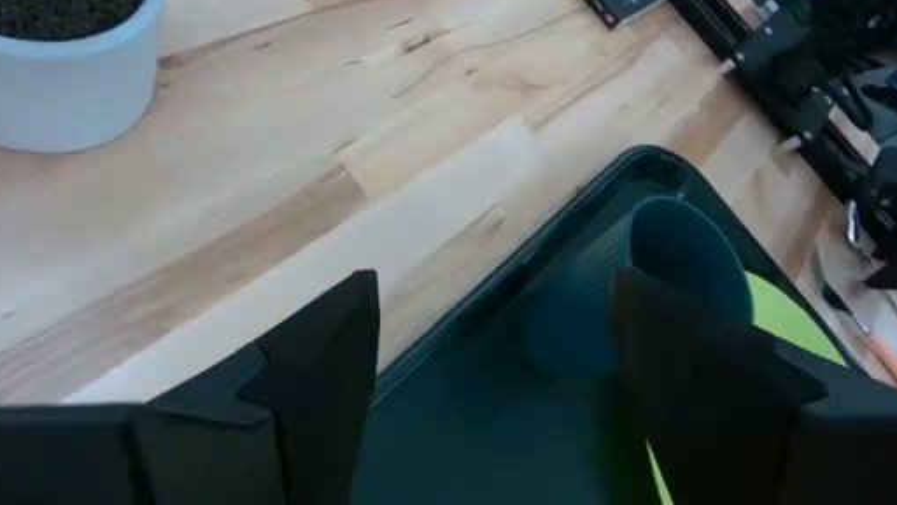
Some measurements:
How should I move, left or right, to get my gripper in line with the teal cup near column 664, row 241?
Right.
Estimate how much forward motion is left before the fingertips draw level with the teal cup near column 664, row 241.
18.0 cm.
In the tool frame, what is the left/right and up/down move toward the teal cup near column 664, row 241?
Right: 10.8 cm, down: 7.1 cm.
